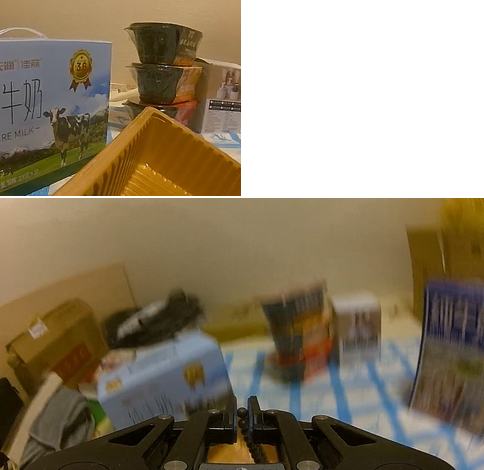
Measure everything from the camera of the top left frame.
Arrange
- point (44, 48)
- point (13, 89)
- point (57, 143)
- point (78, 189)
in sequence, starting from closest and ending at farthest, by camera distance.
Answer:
point (78, 189) < point (13, 89) < point (44, 48) < point (57, 143)

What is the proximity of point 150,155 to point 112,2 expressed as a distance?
0.98 metres

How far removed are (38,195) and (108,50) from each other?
0.782 ft

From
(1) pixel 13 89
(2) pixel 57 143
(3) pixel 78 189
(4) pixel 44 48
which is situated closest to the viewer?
(3) pixel 78 189

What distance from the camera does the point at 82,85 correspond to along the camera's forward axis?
38.6 cm

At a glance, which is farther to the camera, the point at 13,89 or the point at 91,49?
the point at 91,49

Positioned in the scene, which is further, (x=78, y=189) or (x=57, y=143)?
(x=57, y=143)

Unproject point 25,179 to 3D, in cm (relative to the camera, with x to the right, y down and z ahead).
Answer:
(-12.1, 10.3, 32.4)

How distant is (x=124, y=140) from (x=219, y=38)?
47.99 inches

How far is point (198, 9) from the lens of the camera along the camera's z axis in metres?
1.24

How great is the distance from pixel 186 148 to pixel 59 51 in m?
0.20

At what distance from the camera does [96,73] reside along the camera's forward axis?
0.41 meters

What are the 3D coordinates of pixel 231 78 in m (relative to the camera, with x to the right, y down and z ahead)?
(0.288, -0.057, 0.670)

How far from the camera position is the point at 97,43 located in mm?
400

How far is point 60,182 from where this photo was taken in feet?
1.22

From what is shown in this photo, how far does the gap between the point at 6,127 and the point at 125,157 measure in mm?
149

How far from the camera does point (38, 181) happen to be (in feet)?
1.13

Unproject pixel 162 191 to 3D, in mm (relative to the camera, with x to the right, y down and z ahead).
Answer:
(52, 109, 309)

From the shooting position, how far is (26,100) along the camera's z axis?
1.010ft

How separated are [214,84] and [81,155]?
1.349 ft

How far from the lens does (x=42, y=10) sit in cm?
114.3

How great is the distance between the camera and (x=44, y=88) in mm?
330
